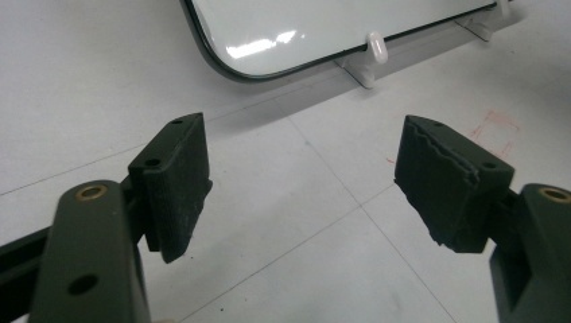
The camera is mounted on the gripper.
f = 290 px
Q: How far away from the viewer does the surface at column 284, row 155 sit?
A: around 17.5 centimeters
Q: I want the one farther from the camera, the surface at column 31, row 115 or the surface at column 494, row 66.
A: the surface at column 494, row 66
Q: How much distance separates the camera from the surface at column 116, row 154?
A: around 15.7 centimeters
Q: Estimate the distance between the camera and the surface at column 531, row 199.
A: around 6.9 centimeters
